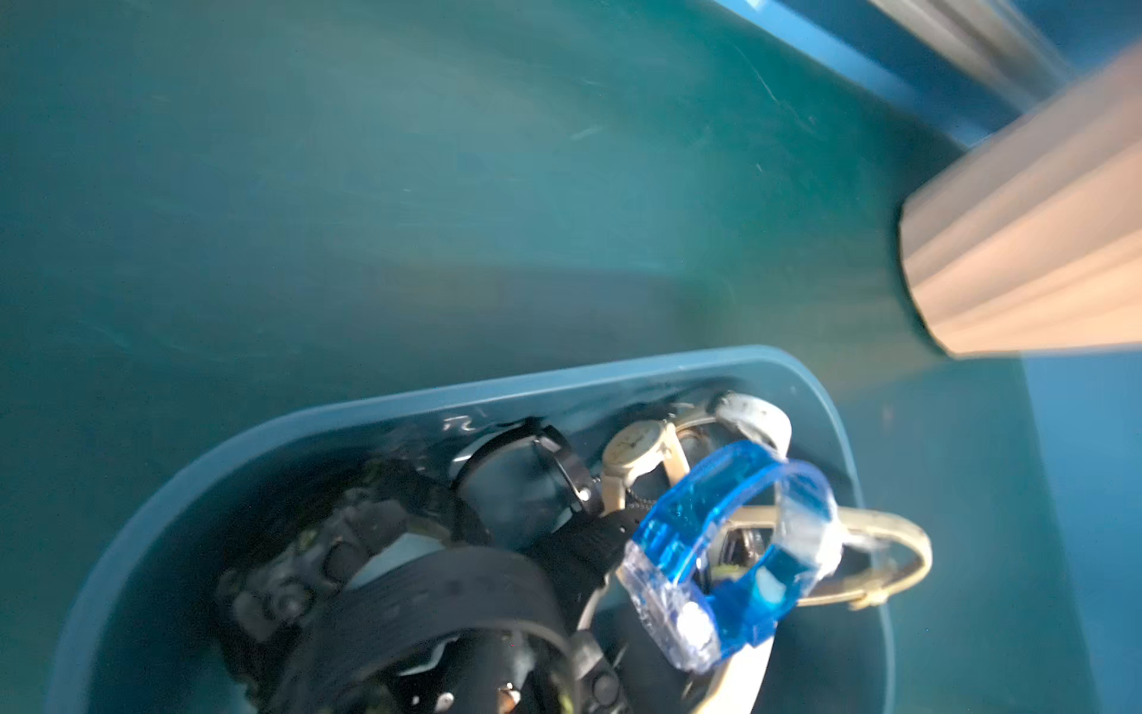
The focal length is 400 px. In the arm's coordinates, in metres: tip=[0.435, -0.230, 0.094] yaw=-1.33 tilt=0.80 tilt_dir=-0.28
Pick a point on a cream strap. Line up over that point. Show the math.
Cream strap: pixel (866, 588)
Where the gripper would land: (557, 597)
Gap right in the image: about 0.141 m
Gap up in the image: about -0.016 m (as if seen from straight overhead; perspective puts the point's pixel above the landing spot)
Image right, in the arm's axes = (cos(yaw), sin(yaw)) = (cos(-1.33), sin(-1.33)) = (0.238, -0.971)
Image up, in the arm's axes = (-sin(yaw), cos(yaw)) = (0.971, 0.238)
Move = gap right * image right + gap up * image up = 0.141 * (0.238, -0.971) + (-0.016) * (0.971, 0.238) = (0.018, -0.141) m
Goal = tip + move = (0.435, -0.230) + (0.018, -0.141) = (0.453, -0.371) m
Length of the move = sqrt(0.018^2 + (-0.141)^2) = 0.142 m
Lined up before the move (within 0.02 m)? 0.142 >= 0.02, so no
